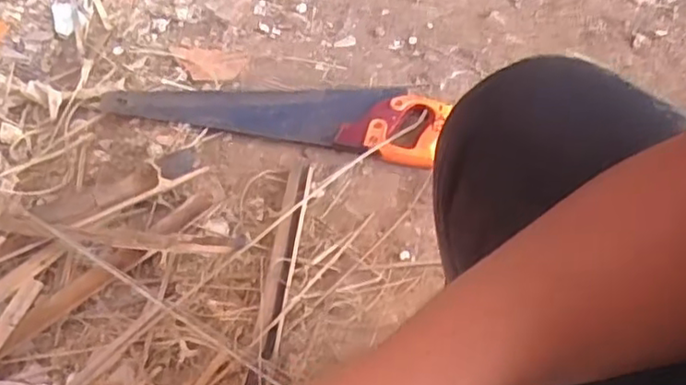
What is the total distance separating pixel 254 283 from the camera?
2.741ft

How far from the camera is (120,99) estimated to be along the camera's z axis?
1020 mm

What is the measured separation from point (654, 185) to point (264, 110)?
739 millimetres

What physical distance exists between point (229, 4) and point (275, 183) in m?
0.445

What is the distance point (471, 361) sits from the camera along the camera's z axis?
0.269m

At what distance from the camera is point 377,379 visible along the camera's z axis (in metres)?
0.264

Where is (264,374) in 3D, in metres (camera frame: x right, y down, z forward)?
(-0.087, 0.201, 0.727)

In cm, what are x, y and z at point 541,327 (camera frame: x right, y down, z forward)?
(8.4, 5.7, 27.9)

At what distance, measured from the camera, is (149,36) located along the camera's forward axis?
3.709ft

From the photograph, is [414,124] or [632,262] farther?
[414,124]

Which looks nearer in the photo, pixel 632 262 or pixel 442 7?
pixel 632 262

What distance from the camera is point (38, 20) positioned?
1189 millimetres

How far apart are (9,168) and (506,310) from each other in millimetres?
898

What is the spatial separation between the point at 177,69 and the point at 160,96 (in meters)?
0.077

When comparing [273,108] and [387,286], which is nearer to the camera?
[387,286]

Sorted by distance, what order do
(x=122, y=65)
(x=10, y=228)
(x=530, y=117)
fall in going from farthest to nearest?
(x=122, y=65)
(x=10, y=228)
(x=530, y=117)

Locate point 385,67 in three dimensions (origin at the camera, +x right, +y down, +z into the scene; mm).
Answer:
(71, -206, 1087)

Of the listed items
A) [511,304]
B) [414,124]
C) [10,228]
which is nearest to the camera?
[511,304]

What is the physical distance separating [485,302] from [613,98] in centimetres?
22.3

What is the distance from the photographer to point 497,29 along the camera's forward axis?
1137mm

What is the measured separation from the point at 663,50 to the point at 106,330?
1.010 meters

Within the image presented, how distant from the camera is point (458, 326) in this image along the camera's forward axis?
0.278m

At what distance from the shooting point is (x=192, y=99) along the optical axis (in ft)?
3.321
